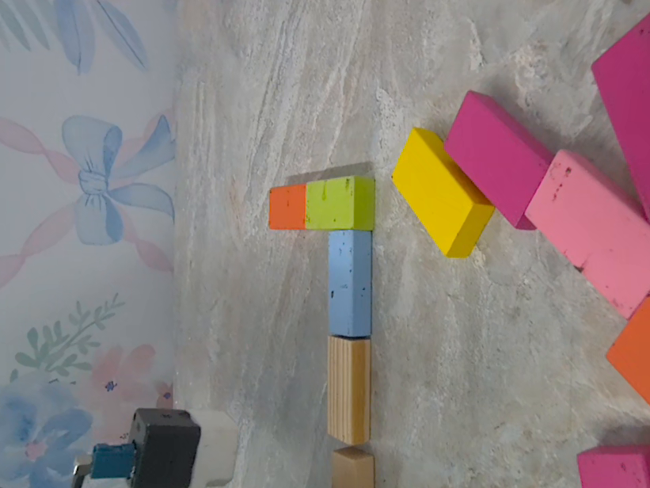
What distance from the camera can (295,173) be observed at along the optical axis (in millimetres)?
429

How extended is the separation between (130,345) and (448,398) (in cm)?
58.0

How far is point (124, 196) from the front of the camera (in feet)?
2.481

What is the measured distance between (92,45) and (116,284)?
0.876ft

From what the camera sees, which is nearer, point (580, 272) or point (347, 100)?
point (580, 272)

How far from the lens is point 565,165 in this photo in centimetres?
19.0

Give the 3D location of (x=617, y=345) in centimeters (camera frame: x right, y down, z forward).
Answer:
(10.1, 3.3, 16.5)

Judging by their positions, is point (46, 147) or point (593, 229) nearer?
point (593, 229)

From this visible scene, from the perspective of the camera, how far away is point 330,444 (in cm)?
37.3

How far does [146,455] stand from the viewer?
10.52 inches

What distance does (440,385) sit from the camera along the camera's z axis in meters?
0.271

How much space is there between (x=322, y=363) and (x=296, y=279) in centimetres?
6.9

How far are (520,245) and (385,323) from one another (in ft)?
0.374

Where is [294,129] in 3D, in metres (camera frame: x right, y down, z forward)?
(-0.019, -0.080, 0.433)

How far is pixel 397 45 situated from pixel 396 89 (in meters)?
0.023

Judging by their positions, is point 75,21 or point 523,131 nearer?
point 523,131

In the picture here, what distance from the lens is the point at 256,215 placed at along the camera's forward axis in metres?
0.490

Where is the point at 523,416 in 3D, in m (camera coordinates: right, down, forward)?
(0.088, 0.072, 0.220)

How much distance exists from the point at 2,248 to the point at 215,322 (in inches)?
11.15

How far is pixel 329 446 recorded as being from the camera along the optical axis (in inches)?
14.69

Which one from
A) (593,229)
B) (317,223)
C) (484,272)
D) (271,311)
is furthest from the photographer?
(271,311)

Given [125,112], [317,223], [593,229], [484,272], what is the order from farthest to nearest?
[125,112]
[317,223]
[484,272]
[593,229]

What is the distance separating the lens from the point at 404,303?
0.992 feet
